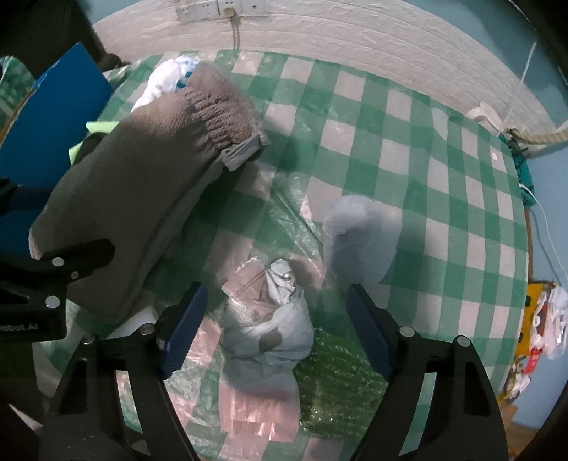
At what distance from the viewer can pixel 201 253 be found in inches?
6.39

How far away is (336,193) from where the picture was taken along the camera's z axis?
176 millimetres

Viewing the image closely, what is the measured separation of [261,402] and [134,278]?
124mm

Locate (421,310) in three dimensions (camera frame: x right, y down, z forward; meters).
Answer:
(0.126, 0.069, 0.147)

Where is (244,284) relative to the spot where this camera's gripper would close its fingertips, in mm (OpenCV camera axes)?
(-18, -6, -12)

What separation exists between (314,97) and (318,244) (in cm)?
14.7

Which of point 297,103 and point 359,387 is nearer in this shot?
point 359,387

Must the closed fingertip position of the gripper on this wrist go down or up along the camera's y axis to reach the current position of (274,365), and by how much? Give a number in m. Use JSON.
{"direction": "down", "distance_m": 0.037}

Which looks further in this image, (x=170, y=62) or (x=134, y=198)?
(x=170, y=62)

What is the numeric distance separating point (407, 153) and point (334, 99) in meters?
0.092

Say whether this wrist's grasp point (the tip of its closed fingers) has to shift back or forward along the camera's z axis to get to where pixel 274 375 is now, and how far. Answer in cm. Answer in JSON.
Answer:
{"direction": "back", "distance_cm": 2.9}

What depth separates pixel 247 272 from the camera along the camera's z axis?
12.2cm

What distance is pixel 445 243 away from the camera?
0.162 meters

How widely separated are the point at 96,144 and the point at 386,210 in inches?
9.62

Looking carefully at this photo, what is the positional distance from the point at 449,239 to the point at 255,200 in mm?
188

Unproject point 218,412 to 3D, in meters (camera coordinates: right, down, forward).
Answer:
(-0.041, 0.134, 0.114)

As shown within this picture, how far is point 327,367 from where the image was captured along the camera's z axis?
0.123 metres

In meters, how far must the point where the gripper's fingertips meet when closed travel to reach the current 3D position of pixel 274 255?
0.038

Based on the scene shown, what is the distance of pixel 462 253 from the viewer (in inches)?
6.18

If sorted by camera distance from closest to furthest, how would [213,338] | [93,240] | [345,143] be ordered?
[93,240], [213,338], [345,143]

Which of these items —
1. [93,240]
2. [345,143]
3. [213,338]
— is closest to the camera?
[93,240]

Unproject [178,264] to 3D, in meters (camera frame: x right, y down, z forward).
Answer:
(-0.075, 0.027, 0.159)

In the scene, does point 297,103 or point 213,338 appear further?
point 297,103

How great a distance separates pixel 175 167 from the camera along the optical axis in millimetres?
119

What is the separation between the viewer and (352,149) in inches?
7.24

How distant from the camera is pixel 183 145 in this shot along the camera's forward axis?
11.4 cm

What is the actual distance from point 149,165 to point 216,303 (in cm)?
10.6
